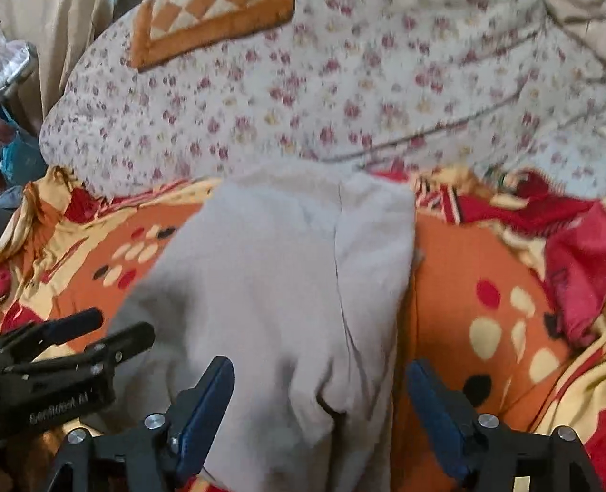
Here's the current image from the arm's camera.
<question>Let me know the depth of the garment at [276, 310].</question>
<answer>7.1 inches</answer>
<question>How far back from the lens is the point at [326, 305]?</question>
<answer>6.6 inches</answer>
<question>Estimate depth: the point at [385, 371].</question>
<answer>5.8 inches</answer>
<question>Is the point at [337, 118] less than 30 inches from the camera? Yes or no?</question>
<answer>yes</answer>
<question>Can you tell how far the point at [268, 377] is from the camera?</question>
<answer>5.9 inches</answer>
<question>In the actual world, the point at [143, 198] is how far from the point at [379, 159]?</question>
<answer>19.0 inches</answer>
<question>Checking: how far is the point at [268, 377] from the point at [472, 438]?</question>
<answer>4.5 inches</answer>
